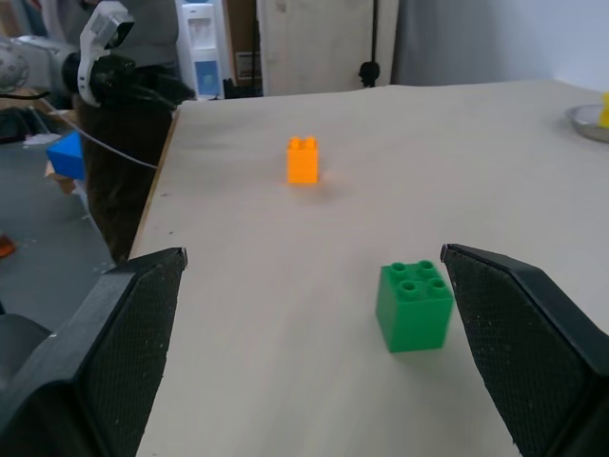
Suppose the orange cube seen at x=303, y=159 and the green cube seen at x=414, y=306 were shifted, keeping their distances from the camera, so it looked straight through both. Which would be in front, the green cube seen at x=414, y=306 or the orange cube seen at x=303, y=159?
a: the orange cube
b: the green cube
-> b: the green cube
Sweeping across the image from its right edge, which of the green cube seen at x=414, y=306 or the orange cube seen at x=303, y=159 would the gripper draw level with first?
a: the green cube
b: the orange cube
-> a: the green cube
Suppose the green cube seen at x=414, y=306 is to be moved into the orange cube seen at x=303, y=159's column of the photo. Is the needed shift toward the right?
a: yes
b: no
-> b: no
